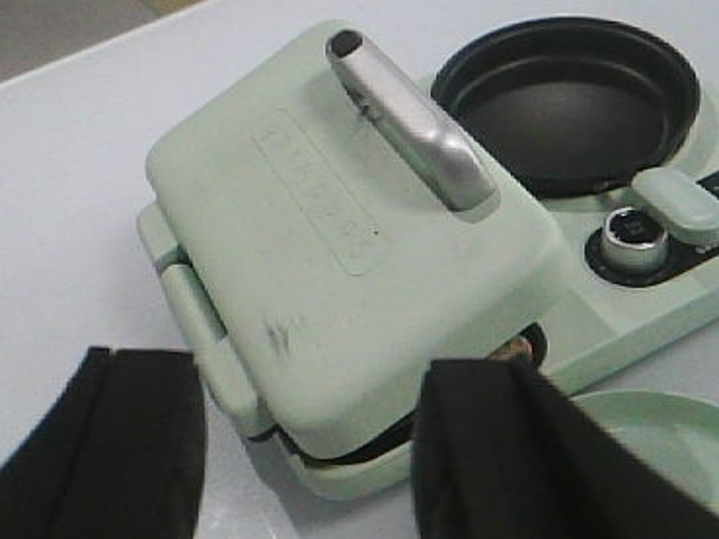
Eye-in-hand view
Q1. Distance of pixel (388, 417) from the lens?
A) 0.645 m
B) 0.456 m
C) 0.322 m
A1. B

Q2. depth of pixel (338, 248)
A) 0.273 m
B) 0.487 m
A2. B

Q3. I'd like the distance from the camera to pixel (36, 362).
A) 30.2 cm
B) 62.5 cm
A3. B

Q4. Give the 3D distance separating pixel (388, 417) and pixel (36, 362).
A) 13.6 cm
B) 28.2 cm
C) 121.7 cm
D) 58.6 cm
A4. B

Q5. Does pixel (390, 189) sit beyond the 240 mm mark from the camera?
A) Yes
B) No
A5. A

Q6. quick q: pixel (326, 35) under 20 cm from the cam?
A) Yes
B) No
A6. B

